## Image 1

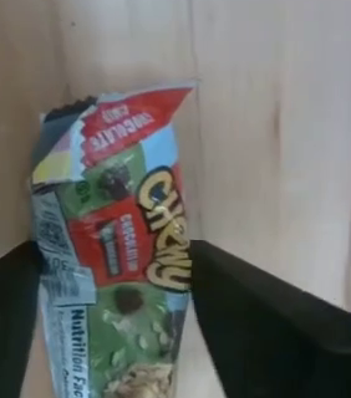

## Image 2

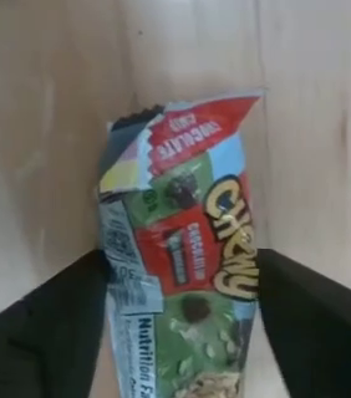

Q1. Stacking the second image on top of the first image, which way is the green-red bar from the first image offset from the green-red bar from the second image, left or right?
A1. left

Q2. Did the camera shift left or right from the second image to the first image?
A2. right

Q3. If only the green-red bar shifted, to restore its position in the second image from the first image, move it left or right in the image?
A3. right

